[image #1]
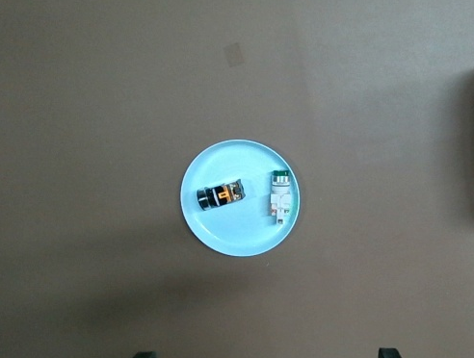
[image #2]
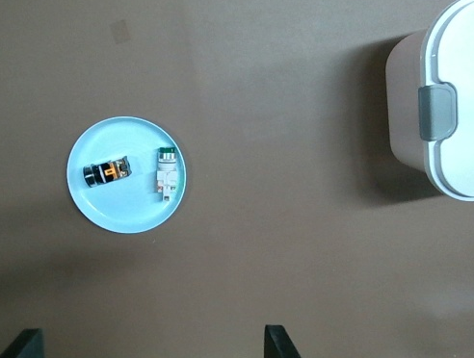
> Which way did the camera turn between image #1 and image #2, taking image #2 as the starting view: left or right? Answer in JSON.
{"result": "left"}
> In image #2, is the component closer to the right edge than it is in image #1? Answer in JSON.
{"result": "no"}
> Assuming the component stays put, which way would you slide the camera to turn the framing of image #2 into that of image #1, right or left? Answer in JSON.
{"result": "left"}
